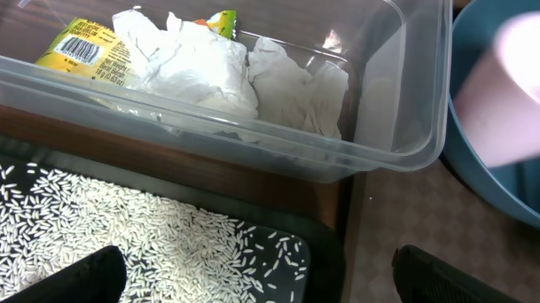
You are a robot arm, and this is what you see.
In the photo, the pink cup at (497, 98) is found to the right of the gripper.
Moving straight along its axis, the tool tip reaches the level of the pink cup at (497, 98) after 0.106 meters.
